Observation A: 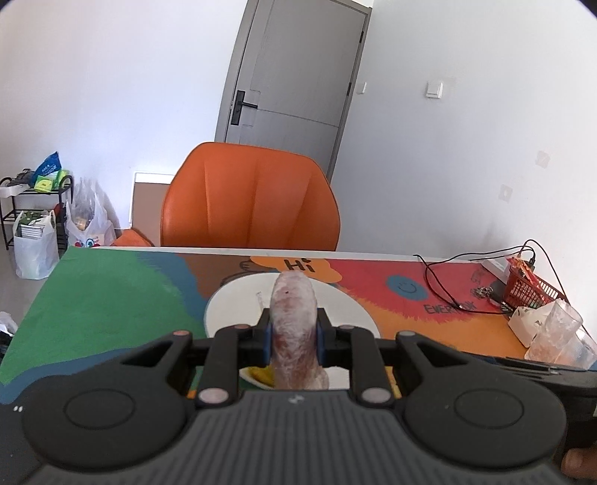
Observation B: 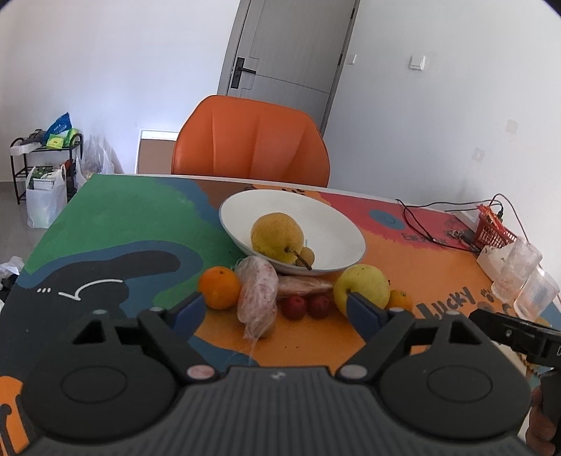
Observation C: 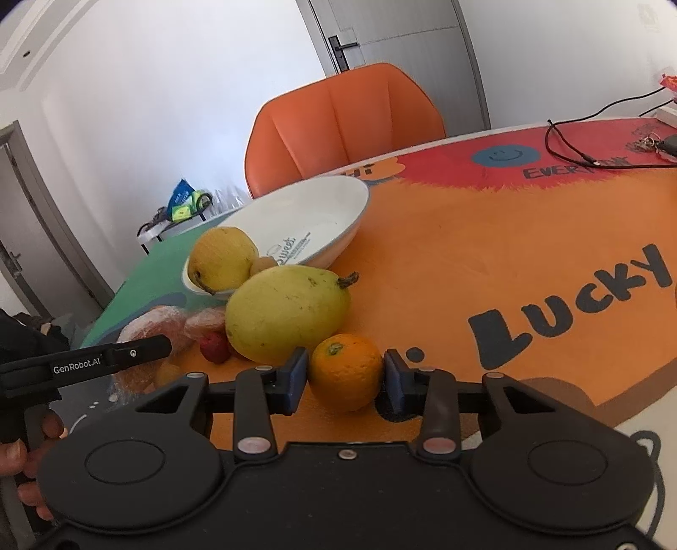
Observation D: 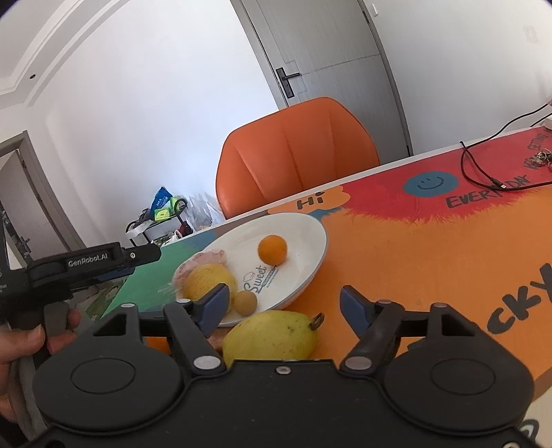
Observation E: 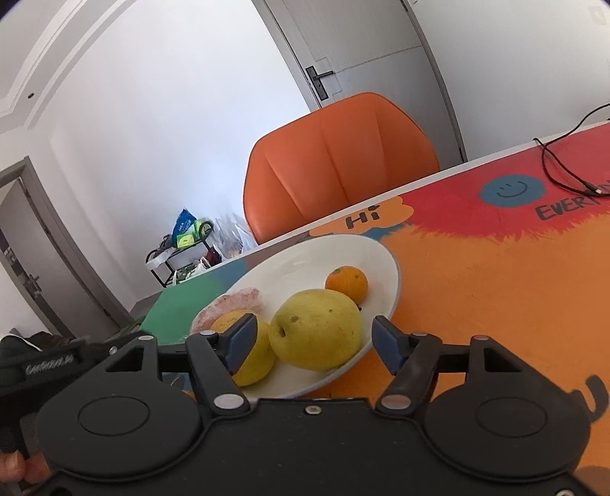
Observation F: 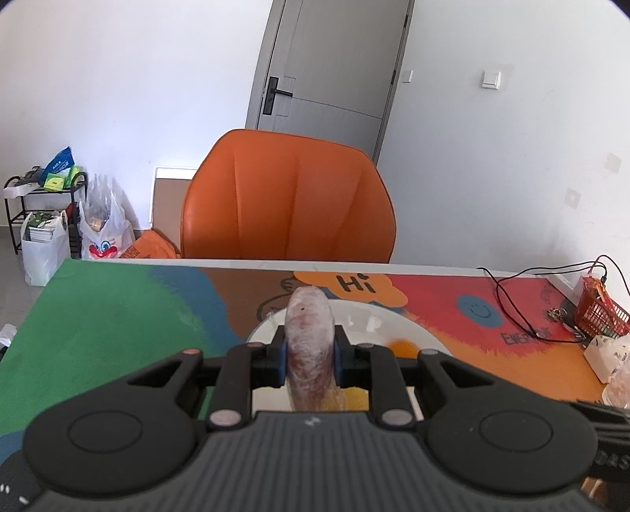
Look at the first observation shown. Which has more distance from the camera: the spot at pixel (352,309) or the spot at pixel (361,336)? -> Between the spot at pixel (352,309) and the spot at pixel (361,336), the one that lies farther from the camera is the spot at pixel (352,309).
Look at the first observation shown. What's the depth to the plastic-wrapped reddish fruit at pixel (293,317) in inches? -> Measured from the camera, the plastic-wrapped reddish fruit at pixel (293,317) is 4.7 in away.
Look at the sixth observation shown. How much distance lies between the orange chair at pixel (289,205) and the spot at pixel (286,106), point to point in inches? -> The estimated distance from the spot at pixel (286,106) to the orange chair at pixel (289,205) is 46.3 in.
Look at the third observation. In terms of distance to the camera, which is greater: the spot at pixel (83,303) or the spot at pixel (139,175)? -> Of the spot at pixel (83,303) and the spot at pixel (139,175), the camera is farther from the spot at pixel (83,303).
